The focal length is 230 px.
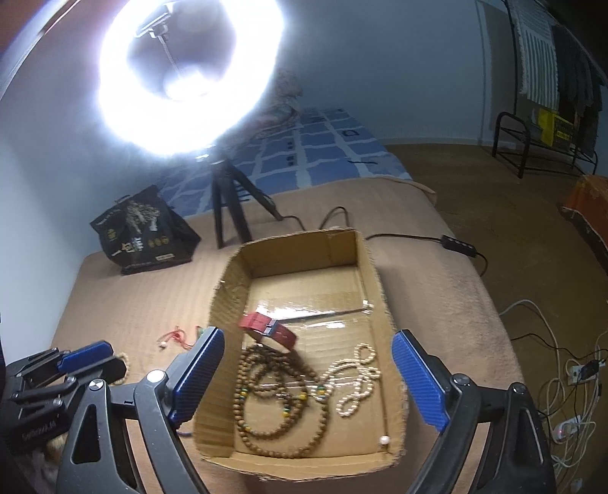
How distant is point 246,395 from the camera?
0.715 ft

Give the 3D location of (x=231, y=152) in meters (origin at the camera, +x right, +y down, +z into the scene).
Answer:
(-0.314, -0.474, 0.877)

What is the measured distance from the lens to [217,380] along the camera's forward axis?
0.204 m

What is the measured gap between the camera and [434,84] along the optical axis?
1.058 m

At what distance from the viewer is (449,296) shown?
262mm

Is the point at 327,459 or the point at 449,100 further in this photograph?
the point at 449,100

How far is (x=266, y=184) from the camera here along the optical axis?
23.08 inches

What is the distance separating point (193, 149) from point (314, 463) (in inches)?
15.16

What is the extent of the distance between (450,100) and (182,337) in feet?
6.402

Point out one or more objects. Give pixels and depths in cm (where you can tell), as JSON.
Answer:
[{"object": "switch", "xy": [456, 241], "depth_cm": 31.5}, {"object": "black tripod", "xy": [236, 211], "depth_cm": 32.0}, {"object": "box", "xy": [304, 247], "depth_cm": 30.6}, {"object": "cream pearl string", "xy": [361, 386]}, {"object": "red-strap watch", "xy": [269, 328], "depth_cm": 21.6}, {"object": "black printed bag", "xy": [144, 236], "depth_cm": 37.9}]

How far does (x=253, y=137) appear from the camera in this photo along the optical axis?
3.074 ft

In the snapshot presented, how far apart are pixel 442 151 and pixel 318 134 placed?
41.33 inches

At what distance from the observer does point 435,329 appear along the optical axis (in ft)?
0.776

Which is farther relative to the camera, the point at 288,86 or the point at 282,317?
the point at 288,86

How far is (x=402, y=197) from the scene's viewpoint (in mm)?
423

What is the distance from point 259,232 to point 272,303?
0.565 feet

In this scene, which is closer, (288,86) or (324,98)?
(288,86)

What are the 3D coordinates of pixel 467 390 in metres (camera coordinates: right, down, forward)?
(0.060, 0.046, 0.061)
